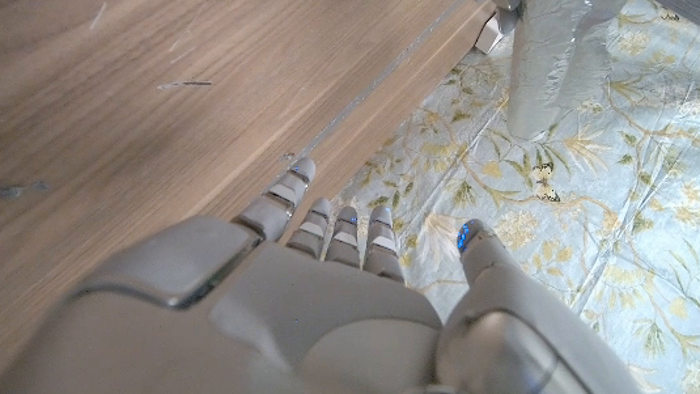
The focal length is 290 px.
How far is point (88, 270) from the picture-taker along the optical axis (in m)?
0.24

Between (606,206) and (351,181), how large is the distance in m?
0.54

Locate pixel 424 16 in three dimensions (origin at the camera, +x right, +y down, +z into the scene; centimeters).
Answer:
(11.6, -25.6, 43.8)

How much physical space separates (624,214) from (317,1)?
2.299ft

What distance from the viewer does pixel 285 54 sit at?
10.29 inches

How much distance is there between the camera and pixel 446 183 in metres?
0.63

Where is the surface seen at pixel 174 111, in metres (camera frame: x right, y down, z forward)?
(-0.123, -0.056, 0.214)

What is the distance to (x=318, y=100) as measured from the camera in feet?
1.15

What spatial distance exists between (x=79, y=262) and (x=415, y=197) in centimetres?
53.0

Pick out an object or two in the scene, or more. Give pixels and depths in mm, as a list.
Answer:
- foil package (558, 28): 189 mm
- floral cloth backdrop (650, 211): 567 mm

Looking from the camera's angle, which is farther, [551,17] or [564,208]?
[564,208]

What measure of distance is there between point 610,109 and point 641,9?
37.3 cm

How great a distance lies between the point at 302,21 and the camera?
0.826 ft

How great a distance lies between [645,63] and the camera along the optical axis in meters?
0.71

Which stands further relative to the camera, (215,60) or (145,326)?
(215,60)

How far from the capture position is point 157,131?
8.43 inches

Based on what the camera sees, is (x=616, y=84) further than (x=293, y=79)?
Yes

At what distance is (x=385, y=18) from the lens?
13.99 inches
